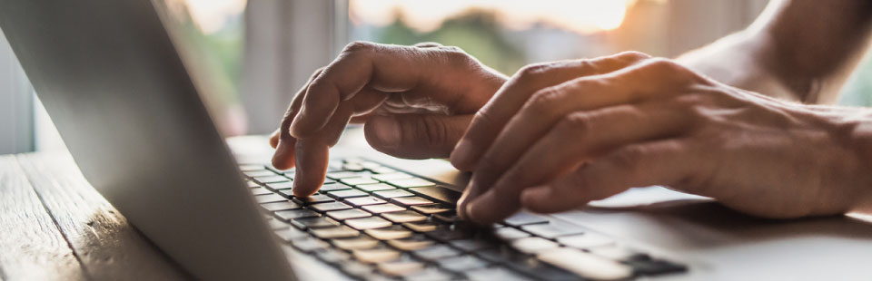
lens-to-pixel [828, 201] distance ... 32.7 cm
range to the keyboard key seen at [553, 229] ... 28.7 cm
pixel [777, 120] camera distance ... 34.0 cm
